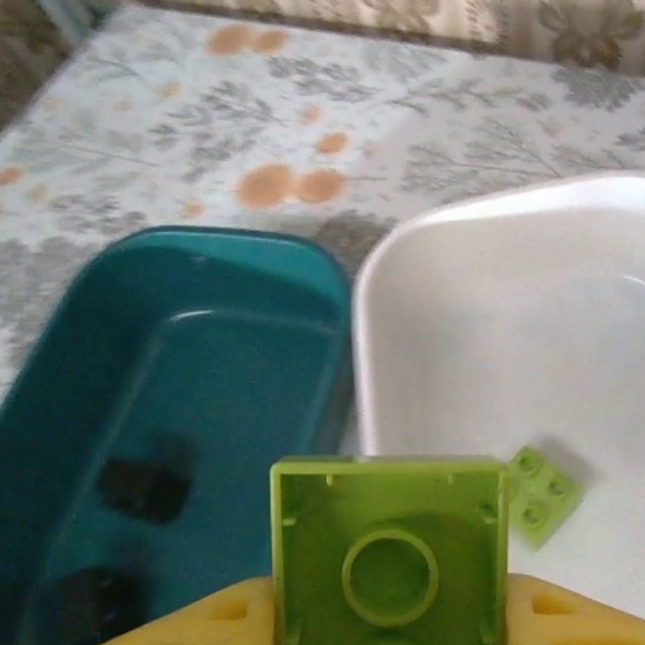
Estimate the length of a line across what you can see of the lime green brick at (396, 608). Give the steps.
Physical size ≈ 2.9 cm
Opposite edges: (276, 608), (504, 608)
Apparent size = 504 - 276 = 228 px
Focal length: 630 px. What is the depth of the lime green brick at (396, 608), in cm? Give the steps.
Distance = focal length · physical size / apparent size = 630 · 2.9 / 228 = 8.0 cm
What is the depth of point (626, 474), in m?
0.281
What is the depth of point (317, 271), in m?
0.311
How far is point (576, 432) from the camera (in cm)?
29.6
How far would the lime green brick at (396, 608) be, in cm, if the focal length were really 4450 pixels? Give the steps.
Distance = focal length · physical size / apparent size = 4450 · 2.9 / 228 = 56.6 cm
